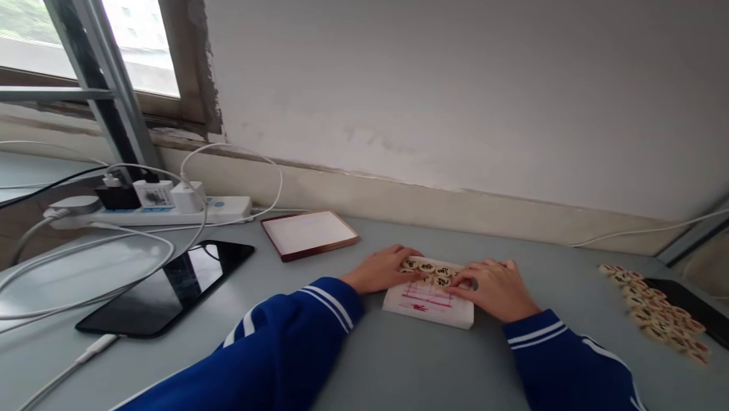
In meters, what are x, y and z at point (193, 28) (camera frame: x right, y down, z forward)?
(-0.225, -0.319, 0.382)

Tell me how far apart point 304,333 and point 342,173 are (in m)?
0.332

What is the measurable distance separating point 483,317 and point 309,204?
39.6 cm

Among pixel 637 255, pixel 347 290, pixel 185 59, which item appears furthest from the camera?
pixel 637 255

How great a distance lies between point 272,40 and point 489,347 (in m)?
0.642

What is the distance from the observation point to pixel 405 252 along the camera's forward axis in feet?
1.281

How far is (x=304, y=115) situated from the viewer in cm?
44.0

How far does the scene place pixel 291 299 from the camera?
286mm

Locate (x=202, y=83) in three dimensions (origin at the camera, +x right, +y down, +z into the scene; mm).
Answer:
(-242, -252, 438)

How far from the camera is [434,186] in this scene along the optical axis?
477 millimetres

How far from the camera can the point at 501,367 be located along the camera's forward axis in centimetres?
28.8

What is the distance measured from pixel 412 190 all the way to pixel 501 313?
307 mm

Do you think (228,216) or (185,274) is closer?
(228,216)

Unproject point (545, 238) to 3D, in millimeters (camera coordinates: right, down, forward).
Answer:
(417, 102, 510)

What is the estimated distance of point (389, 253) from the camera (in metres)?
0.391

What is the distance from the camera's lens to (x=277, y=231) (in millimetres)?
468

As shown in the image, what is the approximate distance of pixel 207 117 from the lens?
1.549 feet

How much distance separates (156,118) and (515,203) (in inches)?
26.78

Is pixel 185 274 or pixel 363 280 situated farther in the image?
pixel 185 274

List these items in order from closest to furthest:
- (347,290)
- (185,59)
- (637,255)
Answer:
(347,290)
(185,59)
(637,255)

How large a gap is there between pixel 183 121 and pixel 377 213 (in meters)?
0.393

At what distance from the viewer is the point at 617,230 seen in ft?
1.544

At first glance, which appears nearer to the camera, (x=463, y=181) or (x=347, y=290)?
(x=347, y=290)
